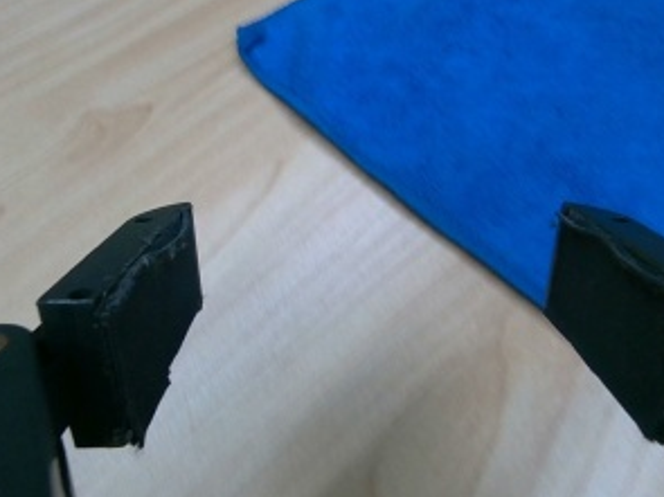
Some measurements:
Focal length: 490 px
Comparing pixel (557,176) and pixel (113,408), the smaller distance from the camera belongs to pixel (113,408).
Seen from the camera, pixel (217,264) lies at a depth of 16 cm.
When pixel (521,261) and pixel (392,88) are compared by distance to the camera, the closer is pixel (521,261).
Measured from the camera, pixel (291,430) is 14 cm away.
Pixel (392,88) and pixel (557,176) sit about 7 cm from each other.
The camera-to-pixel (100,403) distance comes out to 7 cm.
